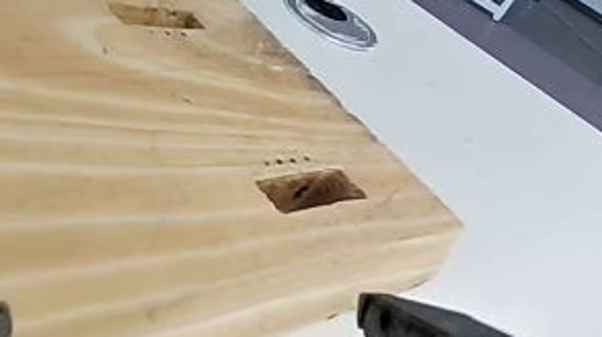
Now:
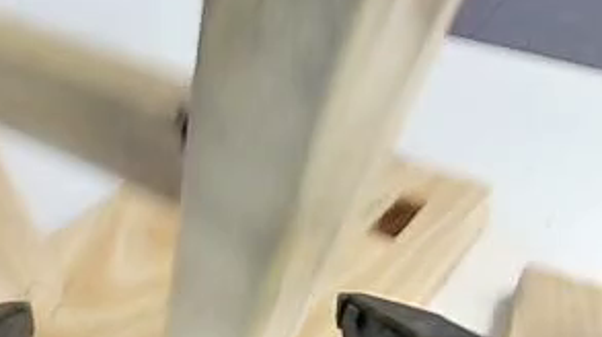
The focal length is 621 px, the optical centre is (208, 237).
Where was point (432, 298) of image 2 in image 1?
out of view
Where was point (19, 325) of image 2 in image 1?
on the gripper
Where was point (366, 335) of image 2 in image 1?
on the gripper
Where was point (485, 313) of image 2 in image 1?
out of view
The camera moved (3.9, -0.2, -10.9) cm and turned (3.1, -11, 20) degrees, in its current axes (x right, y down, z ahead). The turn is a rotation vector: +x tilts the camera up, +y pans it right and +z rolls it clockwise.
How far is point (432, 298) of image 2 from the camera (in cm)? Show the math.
In image 1: out of view, so can't triangulate
Depth by eye ≈ 26.1 cm
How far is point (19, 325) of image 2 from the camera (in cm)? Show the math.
In image 1: it moves with the camera, so can't triangulate
Depth by eye ≈ 9.5 cm
